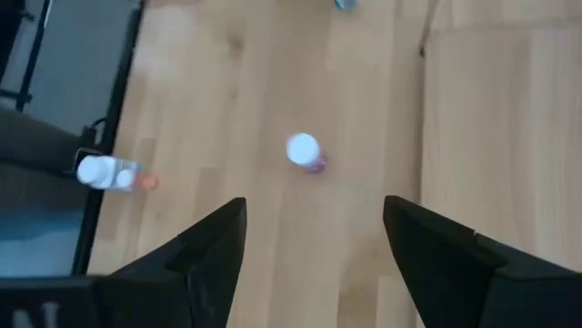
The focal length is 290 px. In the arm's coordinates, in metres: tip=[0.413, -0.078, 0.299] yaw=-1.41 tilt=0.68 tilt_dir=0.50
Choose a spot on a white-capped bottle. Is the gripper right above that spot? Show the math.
White-capped bottle: pixel (305, 151)
Going straight down, the gripper lands at: (355, 235)
Offset right in the picture ≈ -0.050 m
Offset up in the picture ≈ 0.096 m
Picture right, in the arm's axes = (cos(yaw), sin(yaw)) = (cos(-1.41), sin(-1.41)) = (0.160, -0.987)
Picture up, in the arm's axes = (-sin(yaw), cos(yaw)) = (0.987, 0.160)
Move = offset right × picture right + offset up × picture up = -0.050 × (0.160, -0.987) + 0.096 × (0.987, 0.160) = (0.087, 0.065) m
New position = tip + move = (0.413, -0.078) + (0.087, 0.065) = (0.500, -0.013) m
Length of the move = √(0.087² + 0.065²) = 0.109 m
Lined up (within 0.02 m)? 0.109 ≥ 0.02, so no
